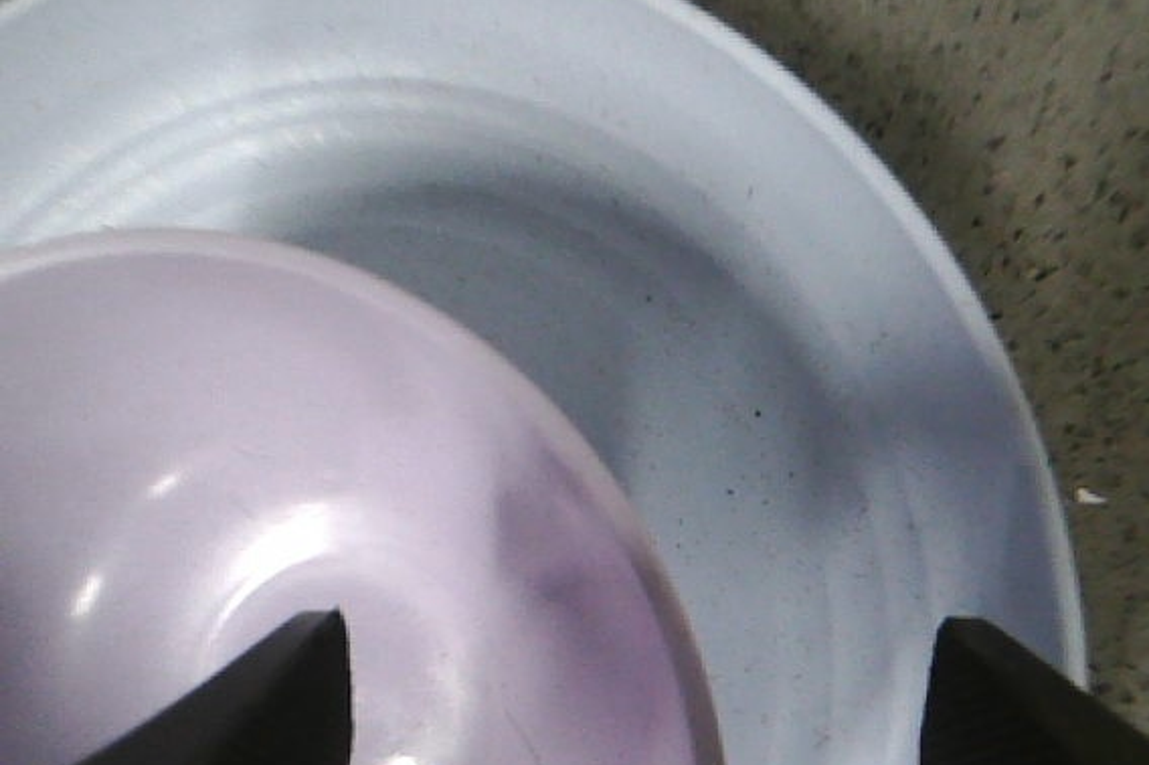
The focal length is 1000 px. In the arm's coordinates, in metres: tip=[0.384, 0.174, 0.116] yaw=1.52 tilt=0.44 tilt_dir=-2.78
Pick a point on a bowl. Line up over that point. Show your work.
Bowl: at (253, 438)
Going straight down, the gripper lands at: (650, 681)
Gap right in the picture ≈ -0.068 m
Gap up in the picture ≈ 0.029 m
Picture right, in the arm's axes = (cos(yaw), sin(yaw)) = (cos(1.52), sin(1.52)) = (0.051, 0.999)
Picture up, in the arm's axes = (-sin(yaw), cos(yaw)) = (-0.999, 0.051)
Move = gap right × picture right + gap up × picture up = -0.068 × (0.051, 0.999) + 0.029 × (-0.999, 0.051) = (-0.032, -0.066) m
Target = tip + move = (0.384, 0.174) + (-0.032, -0.066) = (0.352, 0.108) m
Distance to move = √((-0.032)² + (-0.066)²) = 0.073 m
Already lined up (within 0.02 m)? 0.073 ≥ 0.02, so no
